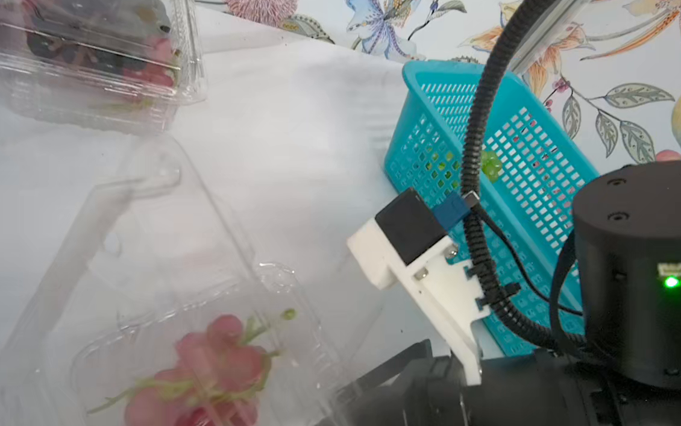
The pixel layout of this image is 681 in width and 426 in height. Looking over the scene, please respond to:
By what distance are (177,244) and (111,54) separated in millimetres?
121

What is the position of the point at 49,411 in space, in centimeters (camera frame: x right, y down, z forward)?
(-14.4, 9.3, 20.4)

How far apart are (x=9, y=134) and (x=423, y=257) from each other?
0.906ft

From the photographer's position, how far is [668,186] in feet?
0.448

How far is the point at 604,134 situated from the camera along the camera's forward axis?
628 millimetres

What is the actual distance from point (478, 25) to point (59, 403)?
2.263 feet

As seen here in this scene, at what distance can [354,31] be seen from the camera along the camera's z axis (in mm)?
576

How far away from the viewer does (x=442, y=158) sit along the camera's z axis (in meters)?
0.373

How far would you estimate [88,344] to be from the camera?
229 millimetres

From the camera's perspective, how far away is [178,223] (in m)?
0.296

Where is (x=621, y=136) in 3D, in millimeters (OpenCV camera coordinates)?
(434, -110, 611)

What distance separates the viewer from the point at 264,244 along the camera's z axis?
323mm

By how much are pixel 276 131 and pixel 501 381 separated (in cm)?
30.6

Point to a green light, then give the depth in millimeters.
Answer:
[672,281], 116 millimeters

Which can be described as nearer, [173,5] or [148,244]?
[148,244]

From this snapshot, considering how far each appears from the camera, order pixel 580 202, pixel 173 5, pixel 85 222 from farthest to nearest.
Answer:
1. pixel 173 5
2. pixel 85 222
3. pixel 580 202

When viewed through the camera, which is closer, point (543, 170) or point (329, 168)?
point (329, 168)

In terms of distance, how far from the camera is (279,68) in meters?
0.469
